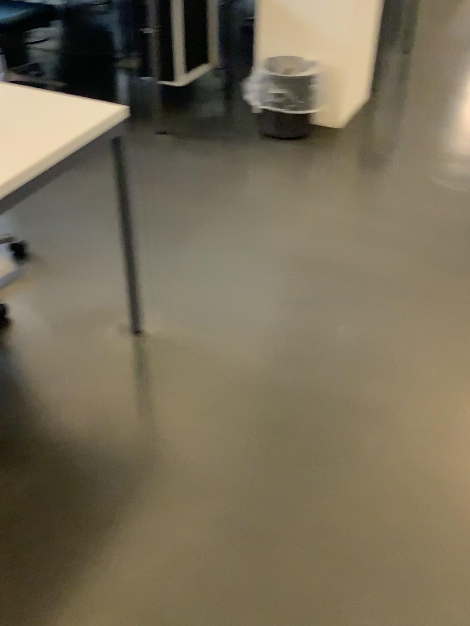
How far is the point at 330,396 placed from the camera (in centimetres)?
205

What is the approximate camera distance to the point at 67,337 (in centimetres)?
225

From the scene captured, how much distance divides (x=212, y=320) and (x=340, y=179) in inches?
46.4

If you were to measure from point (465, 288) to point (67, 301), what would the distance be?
1.40 metres

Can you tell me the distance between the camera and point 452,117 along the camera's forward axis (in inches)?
148

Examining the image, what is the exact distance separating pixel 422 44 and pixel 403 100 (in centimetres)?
106

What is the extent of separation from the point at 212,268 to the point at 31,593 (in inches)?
54.0

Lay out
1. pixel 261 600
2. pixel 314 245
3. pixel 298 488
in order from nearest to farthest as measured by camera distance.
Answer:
pixel 261 600 < pixel 298 488 < pixel 314 245

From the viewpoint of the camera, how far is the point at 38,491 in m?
1.74

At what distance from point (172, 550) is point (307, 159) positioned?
2195 millimetres

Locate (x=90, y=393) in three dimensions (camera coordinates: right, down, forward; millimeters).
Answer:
(-421, 234, 2038)

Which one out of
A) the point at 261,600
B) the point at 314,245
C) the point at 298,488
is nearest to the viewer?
the point at 261,600

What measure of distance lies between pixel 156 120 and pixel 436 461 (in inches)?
99.0

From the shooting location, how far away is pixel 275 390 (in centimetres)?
207

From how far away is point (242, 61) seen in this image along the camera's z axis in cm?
413

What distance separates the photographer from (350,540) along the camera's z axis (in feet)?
5.41

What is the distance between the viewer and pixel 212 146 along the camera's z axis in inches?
136

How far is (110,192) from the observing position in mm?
3068

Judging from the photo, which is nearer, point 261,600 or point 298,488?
point 261,600

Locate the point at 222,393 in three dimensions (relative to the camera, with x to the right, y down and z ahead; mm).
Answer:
(-37, 235, 2050)

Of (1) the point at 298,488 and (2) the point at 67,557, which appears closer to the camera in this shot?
(2) the point at 67,557

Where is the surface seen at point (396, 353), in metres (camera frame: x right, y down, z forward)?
(0.51, 0.13, 2.21)
